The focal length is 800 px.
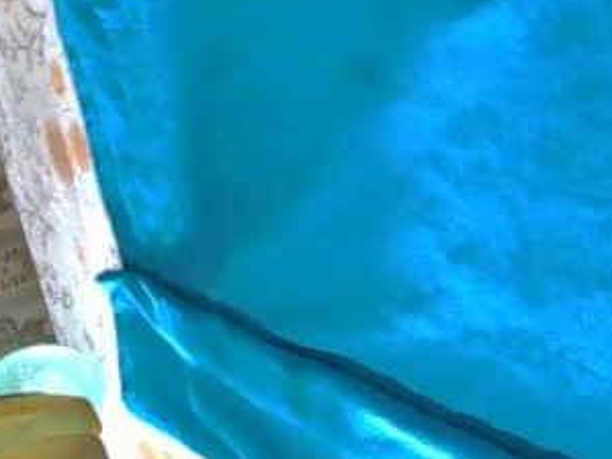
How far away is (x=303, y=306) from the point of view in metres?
0.296

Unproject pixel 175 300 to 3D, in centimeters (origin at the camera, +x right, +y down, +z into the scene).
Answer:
(-5.9, 3.2, 38.8)

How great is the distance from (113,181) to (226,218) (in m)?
0.115

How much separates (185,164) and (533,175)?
0.630ft

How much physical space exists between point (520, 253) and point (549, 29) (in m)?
0.057

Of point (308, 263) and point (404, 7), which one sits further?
point (308, 263)

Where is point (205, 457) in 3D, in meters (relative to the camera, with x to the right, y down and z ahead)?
(-0.048, 0.112, 0.417)

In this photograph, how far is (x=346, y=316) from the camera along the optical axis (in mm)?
274

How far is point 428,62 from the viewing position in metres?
0.198

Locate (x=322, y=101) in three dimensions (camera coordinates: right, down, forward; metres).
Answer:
(0.005, -0.039, 0.244)

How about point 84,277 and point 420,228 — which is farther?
point 84,277

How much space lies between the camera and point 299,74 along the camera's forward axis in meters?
0.249

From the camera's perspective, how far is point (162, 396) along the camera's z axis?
437mm

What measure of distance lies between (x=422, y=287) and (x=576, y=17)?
3.91 inches

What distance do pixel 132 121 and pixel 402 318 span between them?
18.4 centimetres

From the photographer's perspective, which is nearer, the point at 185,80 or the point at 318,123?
the point at 318,123

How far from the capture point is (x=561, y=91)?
0.166 meters

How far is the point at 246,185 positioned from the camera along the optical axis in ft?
0.995

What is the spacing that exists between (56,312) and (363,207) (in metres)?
0.435

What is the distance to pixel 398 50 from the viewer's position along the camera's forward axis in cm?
20.6

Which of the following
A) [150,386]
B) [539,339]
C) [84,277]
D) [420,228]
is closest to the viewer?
[539,339]

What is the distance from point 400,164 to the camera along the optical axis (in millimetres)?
222

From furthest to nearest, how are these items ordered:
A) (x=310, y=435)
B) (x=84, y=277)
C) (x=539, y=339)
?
(x=84, y=277) > (x=310, y=435) > (x=539, y=339)
